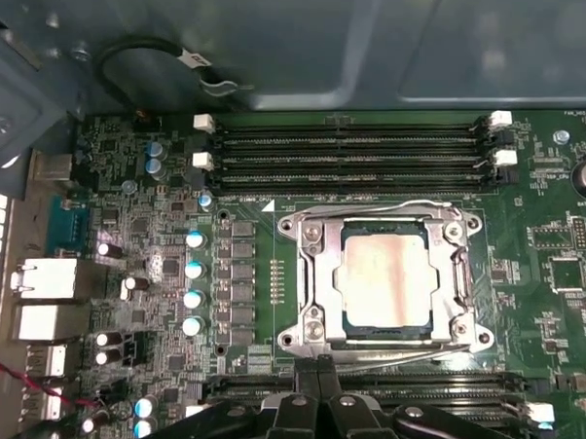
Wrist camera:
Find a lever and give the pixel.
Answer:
(417, 357)
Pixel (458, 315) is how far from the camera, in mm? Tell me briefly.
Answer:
The depth at pixel (458, 315) is 180 mm.
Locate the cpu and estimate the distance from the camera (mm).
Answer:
(387, 283), 181 mm
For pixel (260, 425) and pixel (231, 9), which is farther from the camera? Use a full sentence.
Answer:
Ranking pixel (260, 425) and pixel (231, 9) by depth, the farther comes out as pixel (231, 9).
